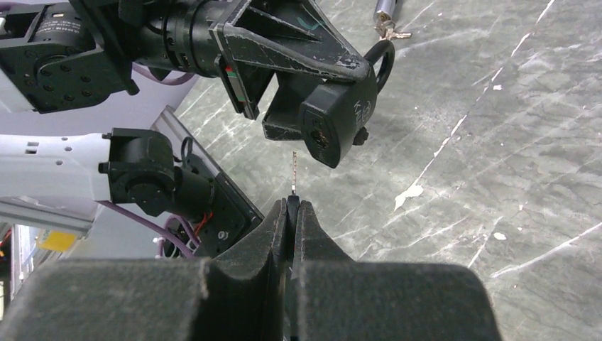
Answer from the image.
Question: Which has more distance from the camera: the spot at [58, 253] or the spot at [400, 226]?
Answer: The spot at [58, 253] is further away.

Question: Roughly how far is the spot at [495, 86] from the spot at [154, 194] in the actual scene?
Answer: My estimate is 0.379 metres.

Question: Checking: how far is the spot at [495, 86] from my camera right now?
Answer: Somewhere near 0.293 metres.

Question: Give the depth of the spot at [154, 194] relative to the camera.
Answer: It's about 0.354 metres away.

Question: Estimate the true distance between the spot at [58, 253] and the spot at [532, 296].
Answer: My estimate is 0.838 metres.

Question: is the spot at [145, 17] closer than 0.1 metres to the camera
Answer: no

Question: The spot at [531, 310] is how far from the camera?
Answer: The depth is 0.218 metres.

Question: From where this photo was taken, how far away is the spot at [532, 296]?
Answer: The spot at [532, 296] sits about 0.220 metres away.

